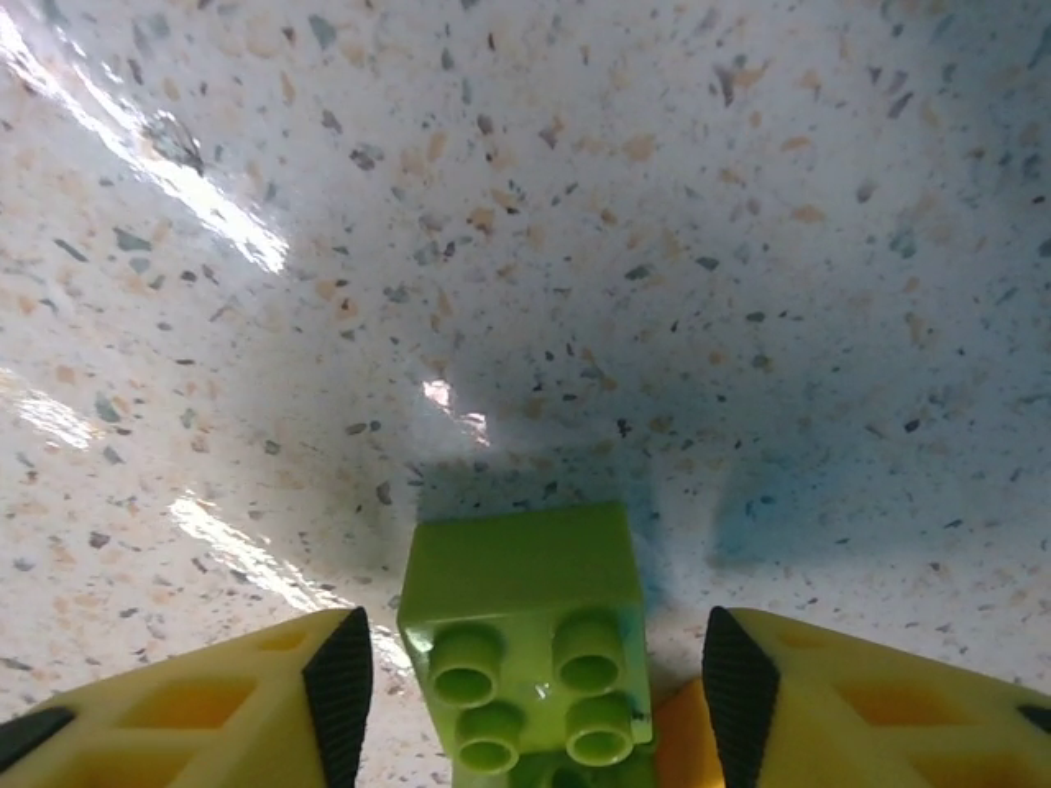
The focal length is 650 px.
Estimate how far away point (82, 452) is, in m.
0.090
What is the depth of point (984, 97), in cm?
6.8
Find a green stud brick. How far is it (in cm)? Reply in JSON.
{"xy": [519, 614], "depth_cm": 8.1}
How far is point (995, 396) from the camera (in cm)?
8.7
